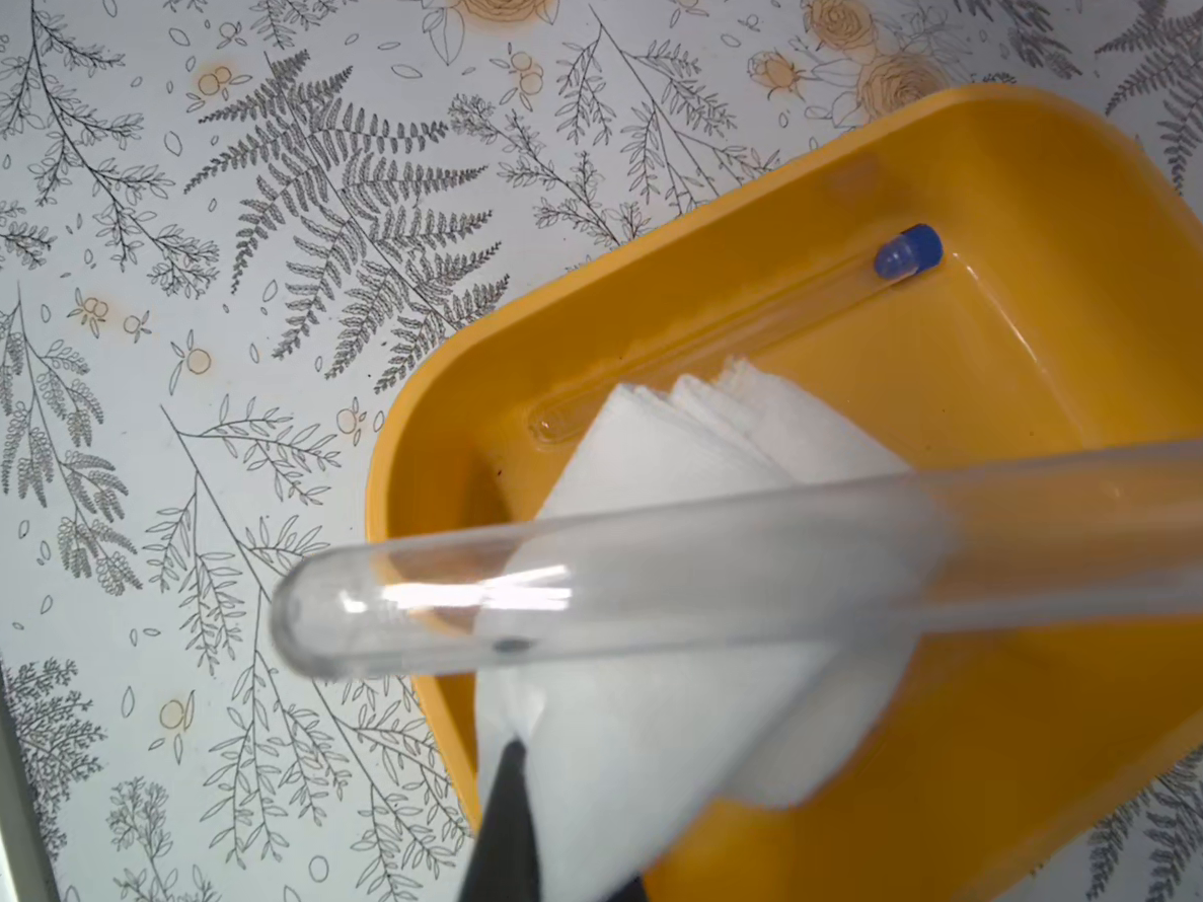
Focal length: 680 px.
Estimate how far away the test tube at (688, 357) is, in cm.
24.3
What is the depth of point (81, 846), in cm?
20.1
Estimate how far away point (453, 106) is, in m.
0.27
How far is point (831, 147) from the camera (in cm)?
19.3
